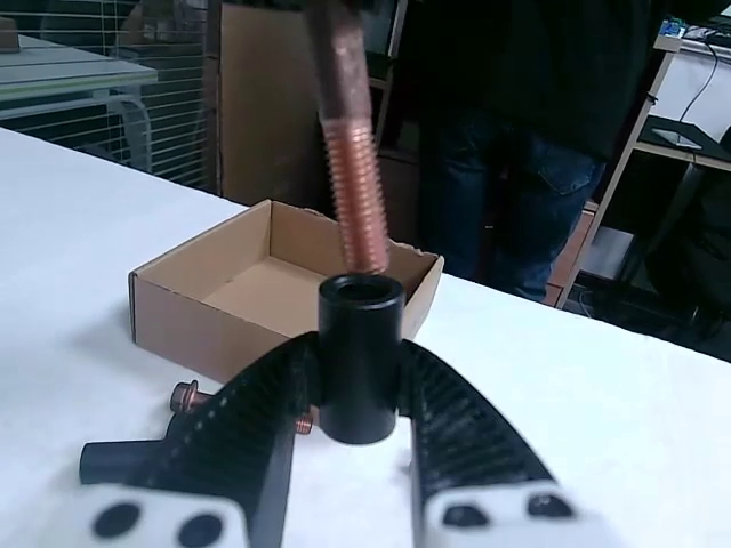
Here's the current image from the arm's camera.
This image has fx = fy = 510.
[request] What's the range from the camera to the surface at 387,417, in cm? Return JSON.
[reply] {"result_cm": 13.3}
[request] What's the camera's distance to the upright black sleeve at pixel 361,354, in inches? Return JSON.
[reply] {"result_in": 4.8}
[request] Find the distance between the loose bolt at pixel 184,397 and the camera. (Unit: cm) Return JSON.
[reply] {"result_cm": 28.3}
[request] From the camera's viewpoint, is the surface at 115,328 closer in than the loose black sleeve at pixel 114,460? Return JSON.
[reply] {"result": false}
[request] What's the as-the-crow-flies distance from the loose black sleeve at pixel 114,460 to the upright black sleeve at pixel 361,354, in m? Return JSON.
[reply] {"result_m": 0.181}
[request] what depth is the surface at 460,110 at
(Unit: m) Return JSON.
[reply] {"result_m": 0.953}
